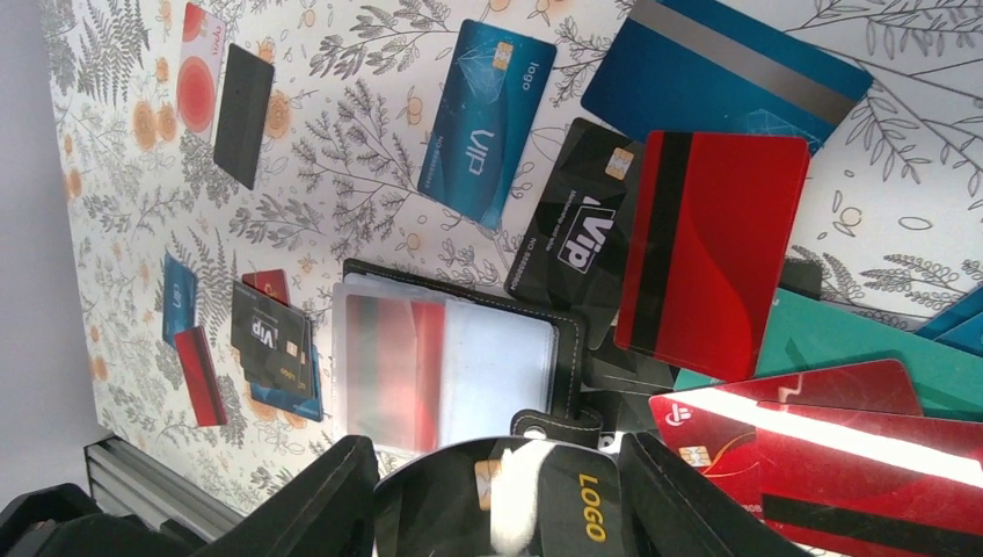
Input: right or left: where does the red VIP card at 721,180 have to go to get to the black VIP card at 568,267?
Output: Left
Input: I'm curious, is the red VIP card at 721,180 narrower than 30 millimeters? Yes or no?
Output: No
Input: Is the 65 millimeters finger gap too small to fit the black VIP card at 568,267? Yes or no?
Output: No
